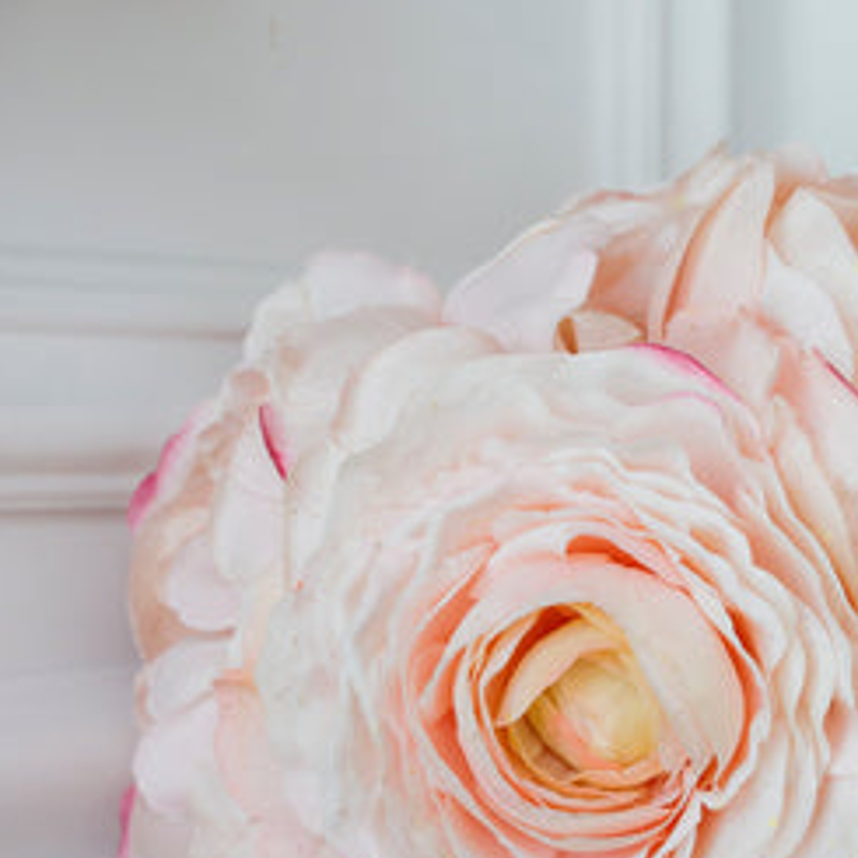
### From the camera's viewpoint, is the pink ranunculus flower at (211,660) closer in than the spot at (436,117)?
Yes

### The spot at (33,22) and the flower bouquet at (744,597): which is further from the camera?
The spot at (33,22), it's more distant.

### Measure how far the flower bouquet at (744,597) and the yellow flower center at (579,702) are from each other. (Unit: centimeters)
Around 3.7 cm.

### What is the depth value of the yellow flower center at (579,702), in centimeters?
Its depth is about 59.6 cm.

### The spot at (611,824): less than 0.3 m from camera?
No

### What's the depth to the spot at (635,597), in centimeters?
Estimated at 58.4 cm.

